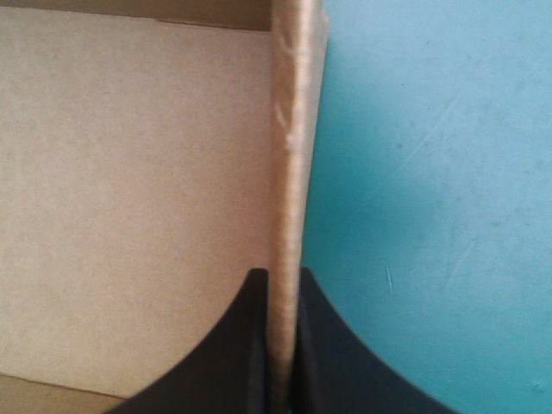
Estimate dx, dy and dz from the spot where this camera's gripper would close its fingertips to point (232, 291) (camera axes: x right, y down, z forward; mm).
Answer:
(-20, 13, 62)

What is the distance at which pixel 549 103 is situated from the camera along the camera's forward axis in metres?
0.155

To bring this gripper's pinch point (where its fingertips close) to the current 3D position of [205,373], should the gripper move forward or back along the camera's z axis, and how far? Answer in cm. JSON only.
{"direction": "back", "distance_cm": 5.2}

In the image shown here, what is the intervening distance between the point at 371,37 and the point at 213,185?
85 mm

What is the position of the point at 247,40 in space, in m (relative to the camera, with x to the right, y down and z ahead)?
(-0.011, -0.056, 0.163)

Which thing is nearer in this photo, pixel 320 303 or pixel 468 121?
pixel 320 303

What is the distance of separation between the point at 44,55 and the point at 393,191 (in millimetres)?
153

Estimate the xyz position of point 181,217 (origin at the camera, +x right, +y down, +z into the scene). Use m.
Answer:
(-0.040, 0.013, 0.182)

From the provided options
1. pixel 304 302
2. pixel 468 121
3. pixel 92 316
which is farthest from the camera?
pixel 92 316

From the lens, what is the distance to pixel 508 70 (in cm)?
15.6

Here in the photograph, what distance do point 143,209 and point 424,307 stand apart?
0.124 m

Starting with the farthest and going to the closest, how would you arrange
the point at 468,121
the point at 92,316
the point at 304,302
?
the point at 92,316, the point at 468,121, the point at 304,302

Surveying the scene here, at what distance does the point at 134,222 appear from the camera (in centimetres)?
18.5

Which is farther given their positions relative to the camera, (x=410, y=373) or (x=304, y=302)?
(x=410, y=373)

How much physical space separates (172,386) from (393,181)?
4.92 inches

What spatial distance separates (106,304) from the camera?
0.641 ft

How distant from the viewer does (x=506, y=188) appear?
0.533 ft

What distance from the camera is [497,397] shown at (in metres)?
0.177

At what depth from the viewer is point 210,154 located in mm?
174

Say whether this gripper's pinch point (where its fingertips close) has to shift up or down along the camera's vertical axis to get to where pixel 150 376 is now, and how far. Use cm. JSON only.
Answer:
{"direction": "down", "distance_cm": 5.6}

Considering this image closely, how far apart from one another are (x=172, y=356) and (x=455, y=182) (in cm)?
14.4

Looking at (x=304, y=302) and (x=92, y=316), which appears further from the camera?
(x=92, y=316)

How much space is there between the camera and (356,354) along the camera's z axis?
0.254ft

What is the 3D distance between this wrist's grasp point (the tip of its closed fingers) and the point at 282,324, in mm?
30

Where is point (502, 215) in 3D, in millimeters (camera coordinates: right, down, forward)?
(87, 11, 164)

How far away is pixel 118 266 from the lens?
19.1 centimetres
